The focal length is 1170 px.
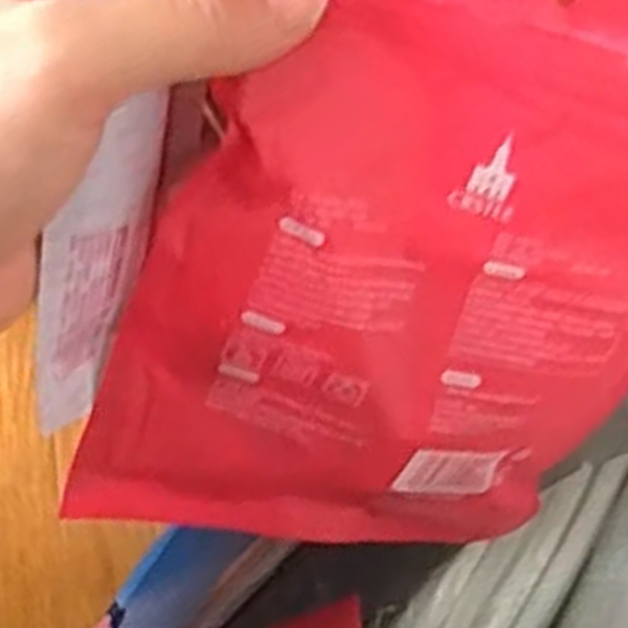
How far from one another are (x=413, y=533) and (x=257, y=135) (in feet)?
0.495

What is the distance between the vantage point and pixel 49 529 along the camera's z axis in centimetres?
51.5

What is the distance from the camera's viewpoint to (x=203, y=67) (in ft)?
0.750

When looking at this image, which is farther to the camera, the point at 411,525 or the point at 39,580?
the point at 39,580

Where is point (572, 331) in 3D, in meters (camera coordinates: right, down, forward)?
(0.066, 0.005, 0.301)

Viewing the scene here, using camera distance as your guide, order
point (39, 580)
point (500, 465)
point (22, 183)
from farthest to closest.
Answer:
point (39, 580) → point (500, 465) → point (22, 183)

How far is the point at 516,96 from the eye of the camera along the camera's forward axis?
26.7 centimetres

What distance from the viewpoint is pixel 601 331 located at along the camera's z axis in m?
0.304

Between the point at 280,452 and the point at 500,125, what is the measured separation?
4.01 inches

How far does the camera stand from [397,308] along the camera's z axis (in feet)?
0.942

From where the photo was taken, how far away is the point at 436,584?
395 millimetres

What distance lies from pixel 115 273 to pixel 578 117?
0.113 metres

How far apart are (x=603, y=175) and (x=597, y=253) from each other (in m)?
0.021

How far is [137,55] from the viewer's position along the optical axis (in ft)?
0.715

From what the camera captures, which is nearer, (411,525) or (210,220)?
(210,220)

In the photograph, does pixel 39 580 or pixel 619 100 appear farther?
pixel 39 580

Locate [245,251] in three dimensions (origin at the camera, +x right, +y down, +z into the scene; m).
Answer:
(-0.016, -0.014, 0.269)

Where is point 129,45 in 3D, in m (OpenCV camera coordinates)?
(-0.034, -0.049, 0.216)

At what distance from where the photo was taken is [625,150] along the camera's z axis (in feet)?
0.913

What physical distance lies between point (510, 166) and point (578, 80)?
0.024m

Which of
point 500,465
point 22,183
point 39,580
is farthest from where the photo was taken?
point 39,580

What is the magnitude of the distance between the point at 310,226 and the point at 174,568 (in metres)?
0.159

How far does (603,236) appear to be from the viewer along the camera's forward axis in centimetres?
29.0
